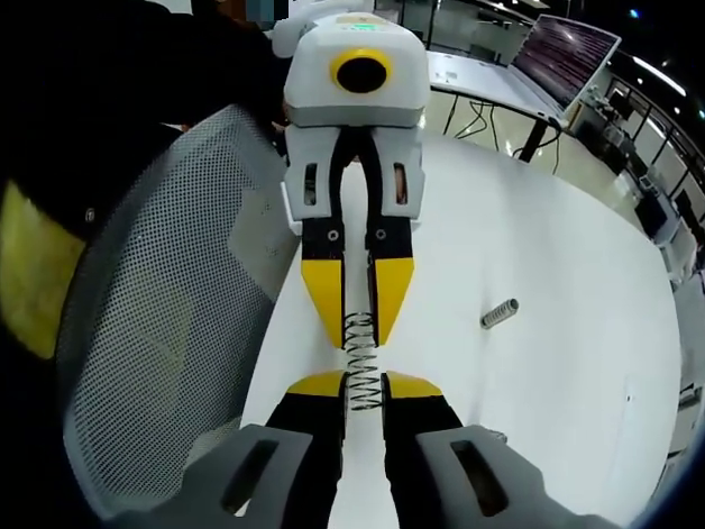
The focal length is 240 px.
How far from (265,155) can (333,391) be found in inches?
9.76

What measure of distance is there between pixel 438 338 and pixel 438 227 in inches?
5.65

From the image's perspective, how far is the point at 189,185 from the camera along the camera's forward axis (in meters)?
0.17

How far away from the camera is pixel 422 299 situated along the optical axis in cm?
24.3

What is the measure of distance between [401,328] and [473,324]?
0.265 feet

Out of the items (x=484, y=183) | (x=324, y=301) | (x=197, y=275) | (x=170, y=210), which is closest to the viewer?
(x=324, y=301)

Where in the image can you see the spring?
(362, 359)

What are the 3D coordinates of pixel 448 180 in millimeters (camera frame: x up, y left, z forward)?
(134, -151, 339)

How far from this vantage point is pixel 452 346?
0.22 meters

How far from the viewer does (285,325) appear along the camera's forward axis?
0.760 feet

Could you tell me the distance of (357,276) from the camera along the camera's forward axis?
25.8 centimetres

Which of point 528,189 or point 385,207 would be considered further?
point 528,189

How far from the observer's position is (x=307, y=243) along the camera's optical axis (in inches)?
4.73

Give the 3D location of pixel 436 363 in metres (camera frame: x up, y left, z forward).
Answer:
(-0.097, -0.082, 0.208)

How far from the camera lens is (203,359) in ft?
0.61

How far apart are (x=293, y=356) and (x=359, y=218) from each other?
0.600 ft

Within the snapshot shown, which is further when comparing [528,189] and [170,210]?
[528,189]

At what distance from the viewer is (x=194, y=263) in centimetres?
18.5
